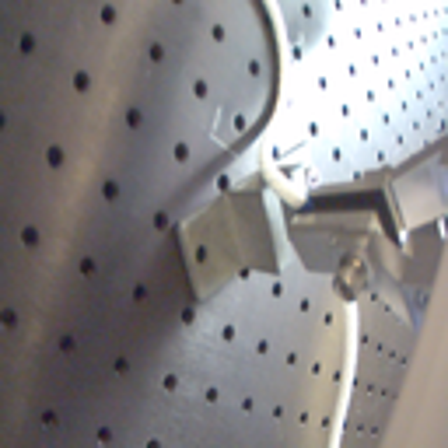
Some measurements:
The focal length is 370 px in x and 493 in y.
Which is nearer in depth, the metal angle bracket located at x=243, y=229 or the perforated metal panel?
The perforated metal panel.
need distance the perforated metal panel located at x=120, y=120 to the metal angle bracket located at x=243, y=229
6.6 cm.
